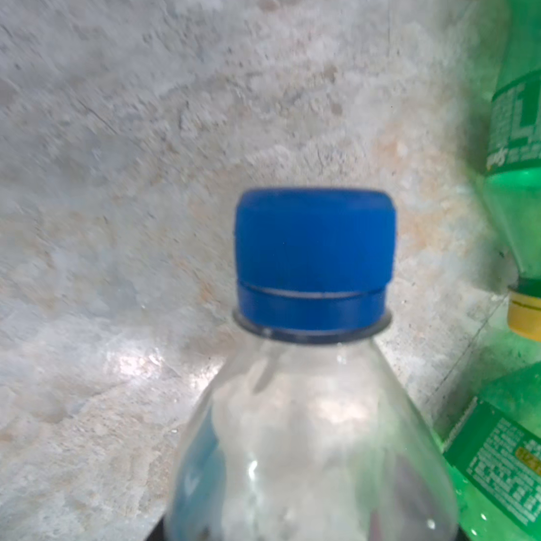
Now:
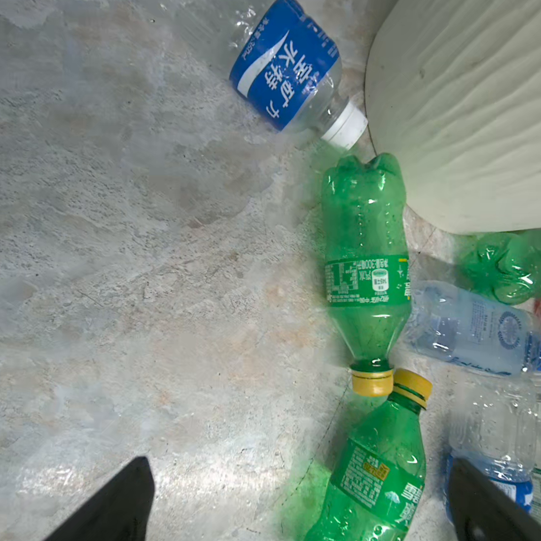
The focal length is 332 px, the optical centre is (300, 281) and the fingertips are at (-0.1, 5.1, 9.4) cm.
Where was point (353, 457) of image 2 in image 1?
[496, 433]
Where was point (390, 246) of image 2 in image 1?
out of view
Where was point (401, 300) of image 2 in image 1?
out of view
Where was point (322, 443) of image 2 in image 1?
[433, 397]
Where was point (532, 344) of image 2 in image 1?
out of view
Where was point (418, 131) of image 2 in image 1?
out of view
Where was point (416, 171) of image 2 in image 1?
out of view
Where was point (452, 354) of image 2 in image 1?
out of view
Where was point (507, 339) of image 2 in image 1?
out of view
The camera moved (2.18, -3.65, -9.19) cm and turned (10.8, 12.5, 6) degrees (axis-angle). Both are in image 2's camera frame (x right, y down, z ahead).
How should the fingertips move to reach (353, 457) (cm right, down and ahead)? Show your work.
Match in image 1: (496, 433)
Lens distortion: small
With the camera's turn undone = (496, 433) rotated by (-10.8, -12.5, -6) degrees = (439, 476)
Disparity in x = 439 - 353 = 86 px
Pixels from centre = 439 - 300 = 139 px
Depth = (focal length * move right - pixels from centre * move ahead) / disparity = (332 * 2.18 - 139 * (-9.19)) / 86 = (723.76 - (-1277.41)) / 86 = 2001.17 / 86 = 23.3 cm
Right of the camera: about 3.8 cm
Down from the camera: about 11.5 cm
Offset = (right, down, depth) - fingertips = (3.8, 11.5, 23.3) - (-0.1, 5.1, 9.4) = (3.9, 6.4, 13.9) cm
Between the fingers? no
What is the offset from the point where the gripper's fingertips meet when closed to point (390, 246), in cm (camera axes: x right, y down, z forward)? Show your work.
Match in image 1: out of view, so can't triangulate
Depth: about 22.2 cm
Right of the camera = (x - centre x) * depth / focal length = (390 - 300) * 22.2 / 332 = 6.0 cm
Down from the camera = (y - centre y) * depth / focal length = (246 - 281) * 22.2 / 332 = -2.3 cm
Offset = (right, down, depth) - fingertips = (6.0, -2.3, 22.2) - (-0.1, 5.1, 9.4) = (6.1, -7.4, 12.8) cm
Between the fingers? no
